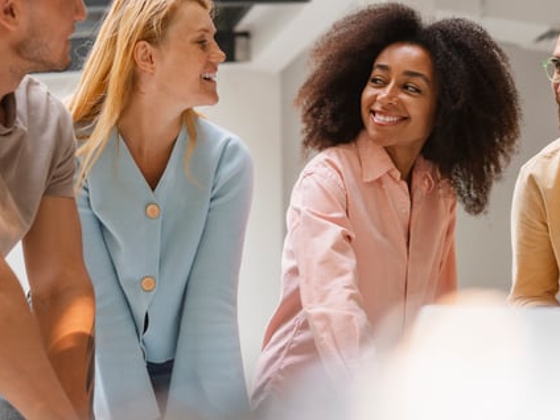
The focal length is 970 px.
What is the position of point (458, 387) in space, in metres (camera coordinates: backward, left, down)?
(-0.57, -0.11, 0.10)

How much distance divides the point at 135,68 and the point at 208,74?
153 mm

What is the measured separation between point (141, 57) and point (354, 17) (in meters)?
0.57

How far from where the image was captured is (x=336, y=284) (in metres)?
1.84

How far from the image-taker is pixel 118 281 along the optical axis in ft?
6.33

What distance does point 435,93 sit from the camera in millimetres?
2153

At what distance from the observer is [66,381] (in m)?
1.38

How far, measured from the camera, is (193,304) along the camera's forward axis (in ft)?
6.36

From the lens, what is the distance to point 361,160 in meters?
2.09

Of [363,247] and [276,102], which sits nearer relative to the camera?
[363,247]

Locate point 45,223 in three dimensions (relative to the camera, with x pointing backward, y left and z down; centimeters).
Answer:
(-150, 36, 2)

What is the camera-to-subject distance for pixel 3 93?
1.38 meters

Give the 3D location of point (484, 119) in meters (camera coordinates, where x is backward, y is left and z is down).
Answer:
(-2.20, -0.46, -0.21)

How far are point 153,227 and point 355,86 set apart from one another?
24.8 inches

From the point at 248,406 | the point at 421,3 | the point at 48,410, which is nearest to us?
the point at 48,410

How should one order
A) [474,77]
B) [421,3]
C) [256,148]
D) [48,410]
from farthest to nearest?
[256,148] > [421,3] > [474,77] > [48,410]

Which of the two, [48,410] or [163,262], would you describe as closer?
[48,410]

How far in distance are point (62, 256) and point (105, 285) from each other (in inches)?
17.3

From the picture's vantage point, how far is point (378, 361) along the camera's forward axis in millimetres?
802

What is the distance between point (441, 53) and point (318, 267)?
2.08 ft

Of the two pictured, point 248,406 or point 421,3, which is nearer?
point 248,406

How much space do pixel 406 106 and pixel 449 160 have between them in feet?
0.52

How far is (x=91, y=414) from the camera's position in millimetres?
1435
